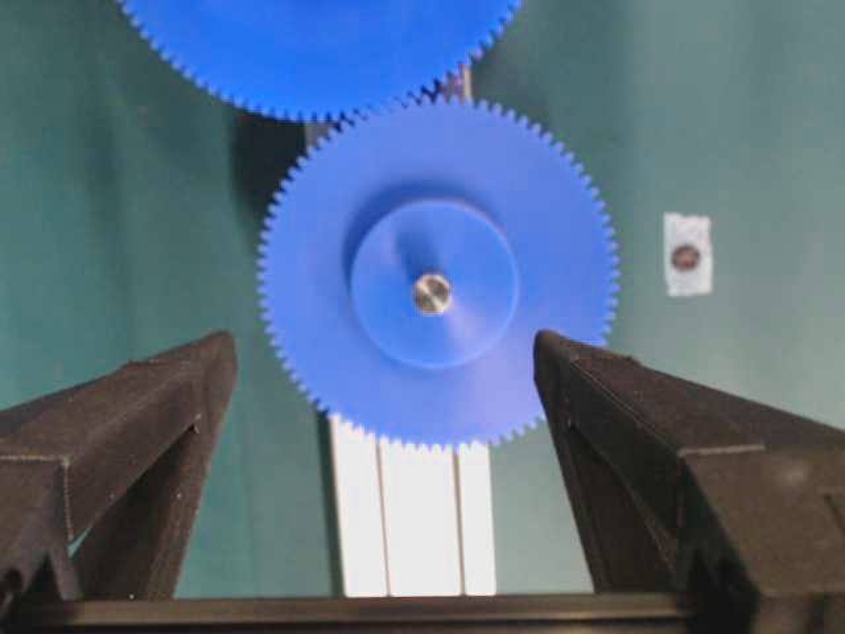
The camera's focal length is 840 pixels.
How wide is the shaft, so I know how far to open the claw, in mm? 12 millimetres
What is the depth value of the gear, in mm? 278 millimetres
Let me check the distance from the shaft at (x=433, y=293) to the gear at (x=398, y=198). Give it in mm. 40 millimetres
distance camera the shaft
Give it in mm. 256 millimetres
